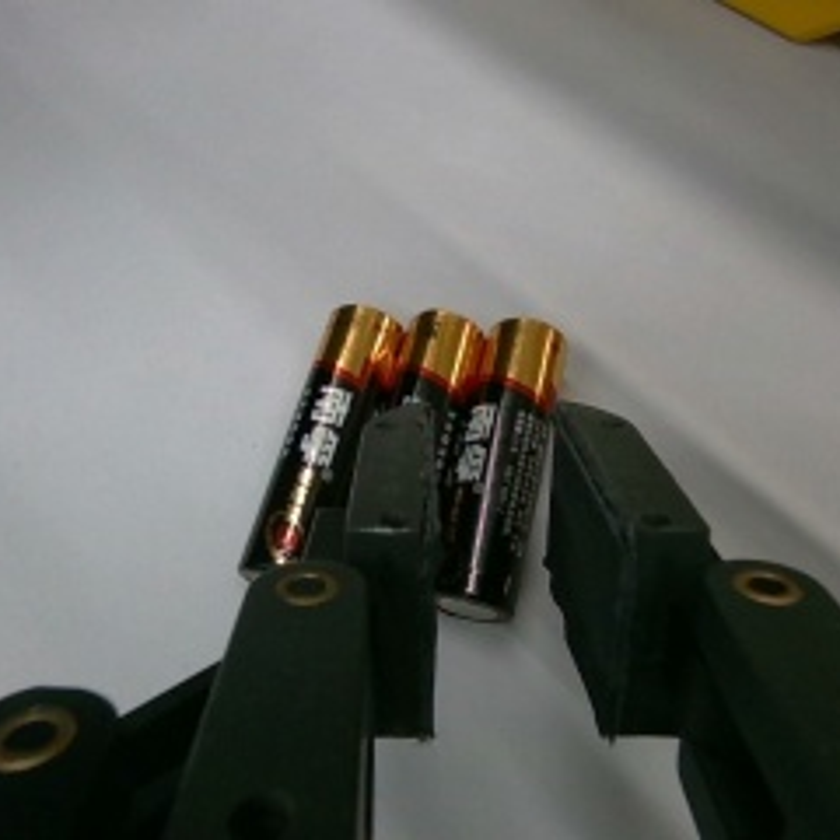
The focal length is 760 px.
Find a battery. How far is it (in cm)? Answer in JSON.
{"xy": [495, 474], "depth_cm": 10.7}
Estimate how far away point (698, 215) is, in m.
0.151
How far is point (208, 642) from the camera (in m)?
0.119
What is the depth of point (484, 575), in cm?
10.9
